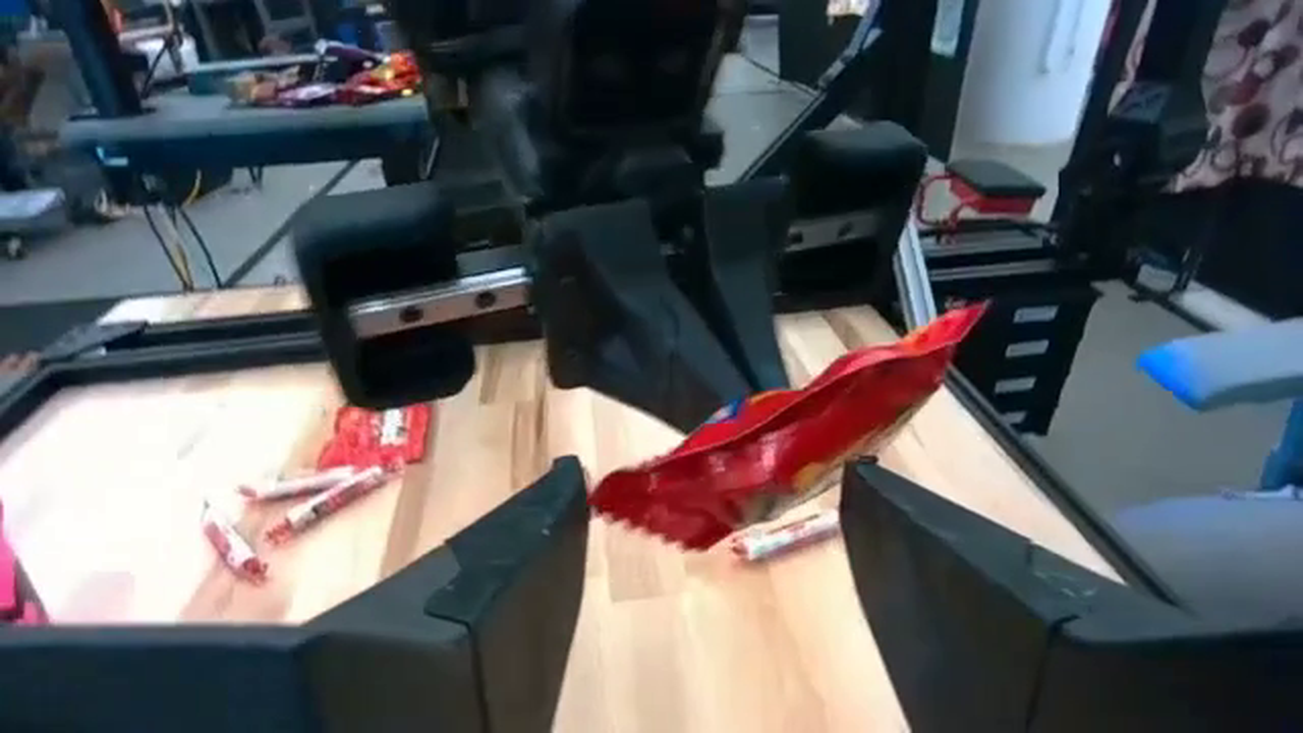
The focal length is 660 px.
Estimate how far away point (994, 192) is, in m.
2.354
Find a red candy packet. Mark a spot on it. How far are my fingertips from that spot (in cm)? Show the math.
Where the fingertips would meet: pixel (718, 488), depth ~ 11.0 cm
Red candy packet: pixel (758, 461), depth ~ 11.5 cm
Ahead = object depth - fingertip depth = 11.5 - 11.0 = 0.5 cm
Right of the fingertips ~ 0.7 cm
Down from the fingertips ~ -0.4 cm
Total distance = sqrt(ahead**2 + right**2 + down**2) = sqrt(0.5**2 + 0.7**2 + (-0.4)**2) = 0.9 cm
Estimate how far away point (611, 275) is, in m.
0.161
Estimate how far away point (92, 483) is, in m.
0.450
